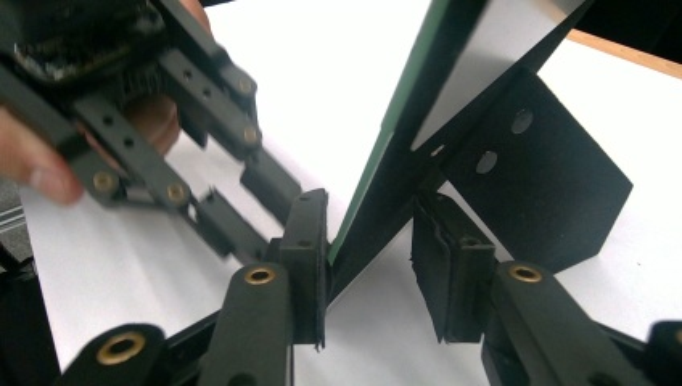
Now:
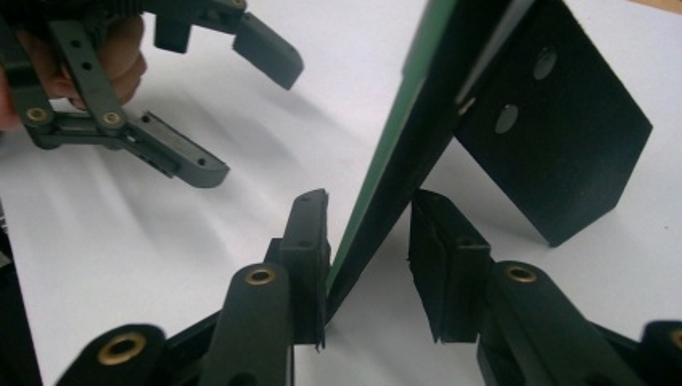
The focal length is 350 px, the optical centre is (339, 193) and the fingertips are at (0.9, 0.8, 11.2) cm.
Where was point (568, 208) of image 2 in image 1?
[548, 247]
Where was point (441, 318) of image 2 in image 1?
[445, 318]
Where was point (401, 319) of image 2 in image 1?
[404, 322]
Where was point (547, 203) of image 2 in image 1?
[526, 240]
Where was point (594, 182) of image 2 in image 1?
[578, 227]
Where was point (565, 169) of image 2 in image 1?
[544, 212]
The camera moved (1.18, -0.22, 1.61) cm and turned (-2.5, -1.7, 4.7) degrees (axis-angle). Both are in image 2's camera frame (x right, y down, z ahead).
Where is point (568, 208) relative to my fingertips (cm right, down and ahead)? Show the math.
In image 1: (548, 247)
Lens distortion: small
With the camera's turn undone = (548, 247) rotated by (2.5, 1.7, -4.7) degrees = (564, 214)
Shift in y = 214 - 208 = 6 px, too small to triangulate
Depth ≈ 15.0 cm
Right of the camera = (x - centre x) × depth / focal length = (568 - 339) × 15.0 / 350 = 9.8 cm
Down from the camera = (y - centre y) × depth / focal length = (208 - 193) × 15.0 / 350 = 0.6 cm
From the fingertips = (right, down, depth) - fingertips = (9.8, 0.6, 15.0) - (0.9, 0.8, 11.2) = (8.9, -0.2, 3.8) cm
Between the fingers? no
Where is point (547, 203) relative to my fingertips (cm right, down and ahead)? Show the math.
In image 1: (526, 240)
Lens distortion: small
With the camera's turn undone = (526, 240) rotated by (2.5, 1.7, -4.7) degrees = (541, 209)
Shift in x = 541 - 547 = -6 px, too small to triangulate
Depth ≈ 14.1 cm
Right of the camera = (x - centre x) × depth / focal length = (547 - 339) × 14.1 / 350 = 8.4 cm
Down from the camera = (y - centre y) × depth / focal length = (203 - 193) × 14.1 / 350 = 0.4 cm
From the fingertips = (right, down, depth) - fingertips = (8.4, 0.4, 14.1) - (0.9, 0.8, 11.2) = (7.5, -0.4, 2.9) cm
Between the fingers? no
